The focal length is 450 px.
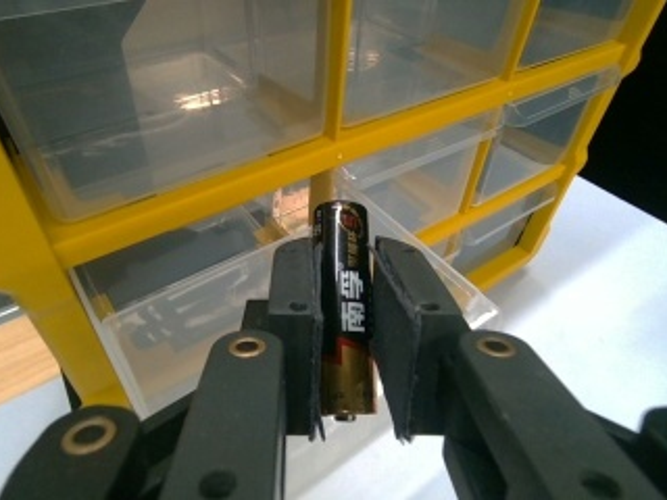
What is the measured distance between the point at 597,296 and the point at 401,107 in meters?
0.327

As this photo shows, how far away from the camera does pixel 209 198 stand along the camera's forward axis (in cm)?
17.1

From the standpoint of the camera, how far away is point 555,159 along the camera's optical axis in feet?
1.219

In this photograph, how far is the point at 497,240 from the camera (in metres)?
0.410

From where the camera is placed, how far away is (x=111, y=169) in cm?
14.8

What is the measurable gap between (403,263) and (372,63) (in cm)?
12.8

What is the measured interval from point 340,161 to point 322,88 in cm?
3.4

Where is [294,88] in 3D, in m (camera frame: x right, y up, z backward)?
(-0.015, 0.064, -0.178)

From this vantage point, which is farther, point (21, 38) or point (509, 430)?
point (21, 38)

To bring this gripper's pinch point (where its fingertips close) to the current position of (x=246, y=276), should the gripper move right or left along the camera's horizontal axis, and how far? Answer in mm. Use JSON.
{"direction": "left", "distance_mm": 35}

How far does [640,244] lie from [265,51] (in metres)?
0.489

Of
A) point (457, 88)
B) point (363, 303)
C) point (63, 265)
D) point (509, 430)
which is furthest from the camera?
point (457, 88)

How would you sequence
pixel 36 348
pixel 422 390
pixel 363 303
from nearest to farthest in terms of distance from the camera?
pixel 422 390 < pixel 363 303 < pixel 36 348

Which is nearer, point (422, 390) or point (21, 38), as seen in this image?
point (422, 390)

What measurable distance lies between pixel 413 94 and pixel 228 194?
10.7 centimetres

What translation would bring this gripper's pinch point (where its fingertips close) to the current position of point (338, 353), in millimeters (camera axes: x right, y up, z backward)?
(1, -13, 22)

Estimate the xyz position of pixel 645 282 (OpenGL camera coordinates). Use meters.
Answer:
(0.300, -0.031, -0.461)

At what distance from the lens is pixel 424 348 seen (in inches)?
3.08

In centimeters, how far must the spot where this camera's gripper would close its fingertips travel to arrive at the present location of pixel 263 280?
8.1

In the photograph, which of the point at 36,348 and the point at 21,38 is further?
the point at 36,348

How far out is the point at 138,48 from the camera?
0.440 ft

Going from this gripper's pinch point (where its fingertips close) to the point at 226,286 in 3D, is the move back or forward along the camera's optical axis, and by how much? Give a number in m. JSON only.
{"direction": "forward", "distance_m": 0.063}

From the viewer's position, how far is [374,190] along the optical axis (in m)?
0.242

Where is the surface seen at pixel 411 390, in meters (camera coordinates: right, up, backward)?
(0.013, -0.024, -0.080)

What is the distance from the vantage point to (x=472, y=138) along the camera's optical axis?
25.8 cm

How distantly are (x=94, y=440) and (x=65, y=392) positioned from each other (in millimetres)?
324

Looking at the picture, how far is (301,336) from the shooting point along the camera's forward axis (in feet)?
0.250
